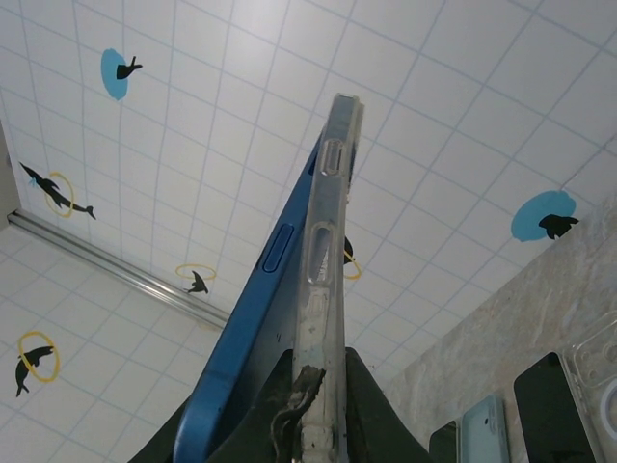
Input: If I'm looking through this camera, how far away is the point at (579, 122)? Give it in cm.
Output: around 42.3 cm
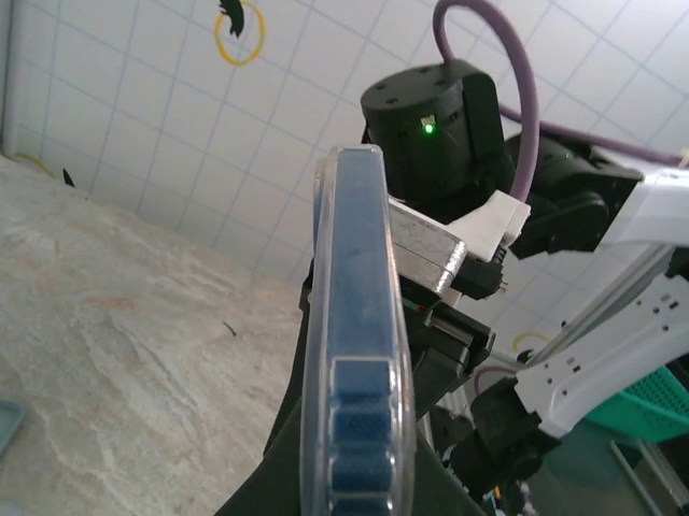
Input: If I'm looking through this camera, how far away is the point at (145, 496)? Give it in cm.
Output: around 34.9 cm
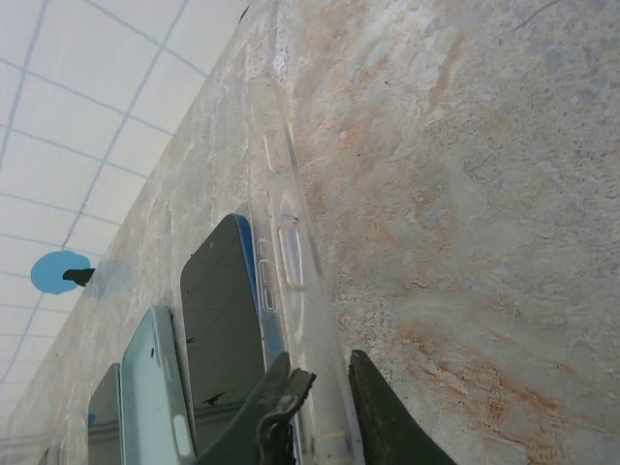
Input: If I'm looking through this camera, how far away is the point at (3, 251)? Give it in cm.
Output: around 41.7 cm
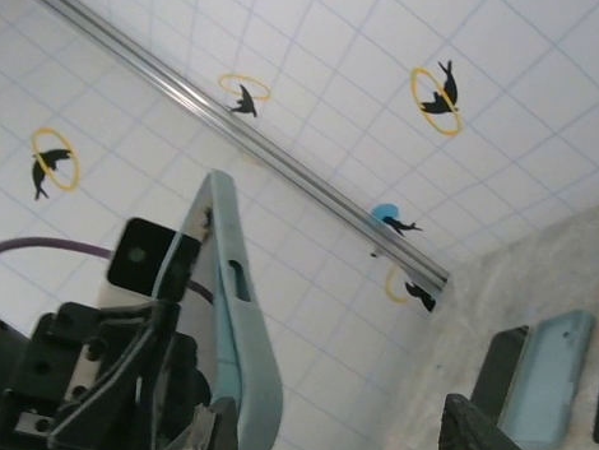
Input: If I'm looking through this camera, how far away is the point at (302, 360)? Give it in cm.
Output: around 83.9 cm
